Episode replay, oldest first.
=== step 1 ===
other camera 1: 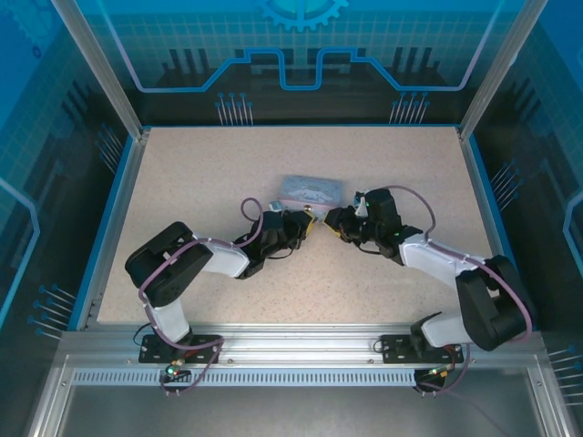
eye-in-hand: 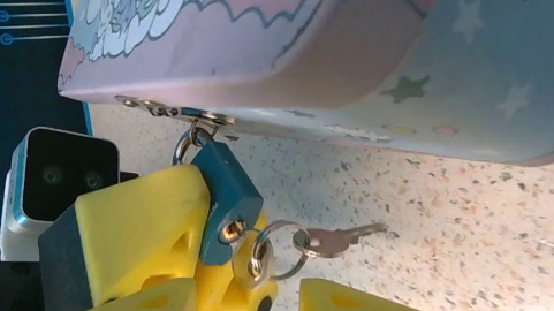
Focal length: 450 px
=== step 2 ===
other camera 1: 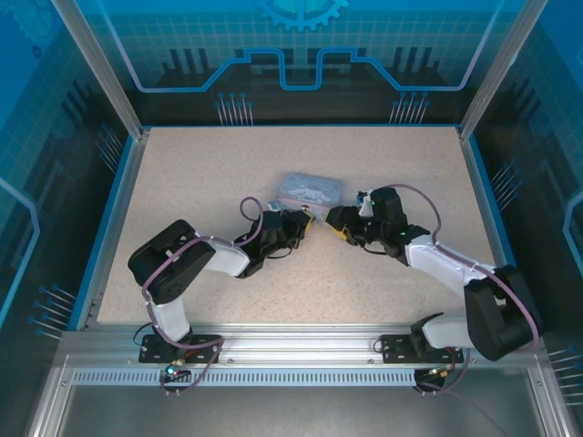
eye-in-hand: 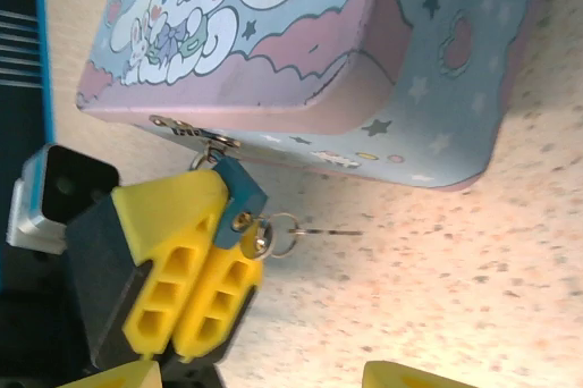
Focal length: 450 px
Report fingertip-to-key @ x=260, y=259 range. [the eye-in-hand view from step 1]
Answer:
32 millimeters
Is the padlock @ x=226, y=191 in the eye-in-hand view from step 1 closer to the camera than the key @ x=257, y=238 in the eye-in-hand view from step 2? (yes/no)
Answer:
yes
